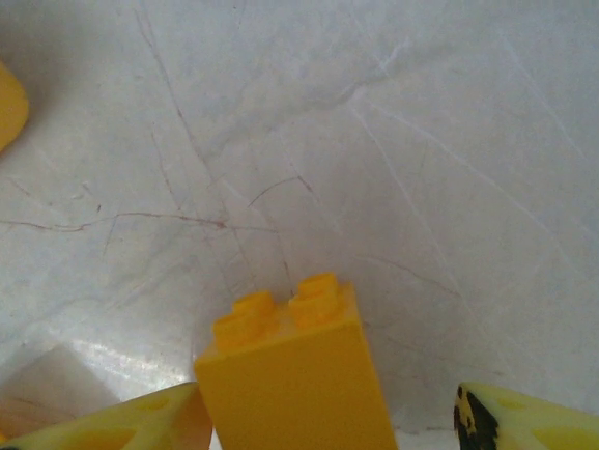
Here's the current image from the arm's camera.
Could you work out how far sideways the hand needs to shift to line up with the orange-yellow lego at column 286, row 373, in cm? 0.9 centimeters left, roughly.
